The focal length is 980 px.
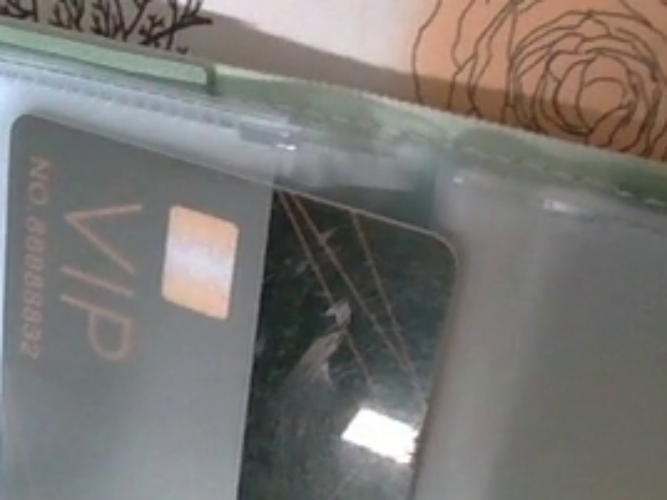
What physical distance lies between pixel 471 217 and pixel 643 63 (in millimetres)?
21

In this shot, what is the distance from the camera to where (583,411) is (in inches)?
3.68

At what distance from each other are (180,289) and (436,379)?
3.1 centimetres

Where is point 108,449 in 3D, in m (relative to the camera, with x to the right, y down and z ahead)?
(-0.028, 0.025, 0.121)

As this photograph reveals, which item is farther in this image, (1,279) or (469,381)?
(1,279)

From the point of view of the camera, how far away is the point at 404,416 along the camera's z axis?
102 mm

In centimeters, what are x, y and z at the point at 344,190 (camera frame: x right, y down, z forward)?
(0.1, -0.6, 9.8)

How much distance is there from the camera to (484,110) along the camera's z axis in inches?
3.81

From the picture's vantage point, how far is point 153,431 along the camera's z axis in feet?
0.384

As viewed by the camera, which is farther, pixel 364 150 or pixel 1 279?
pixel 1 279

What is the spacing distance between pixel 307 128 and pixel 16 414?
0.188 ft

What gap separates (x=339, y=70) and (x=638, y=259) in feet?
0.120

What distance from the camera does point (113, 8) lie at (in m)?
0.113

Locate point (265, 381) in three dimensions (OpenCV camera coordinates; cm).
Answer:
(-0.7, 1.5, 10.8)

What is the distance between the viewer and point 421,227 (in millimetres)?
96

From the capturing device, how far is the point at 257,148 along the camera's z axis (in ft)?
0.332

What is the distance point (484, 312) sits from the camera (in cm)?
9.5

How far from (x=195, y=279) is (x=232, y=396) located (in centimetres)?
1.4

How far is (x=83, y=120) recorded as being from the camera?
110mm

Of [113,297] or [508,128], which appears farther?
[113,297]
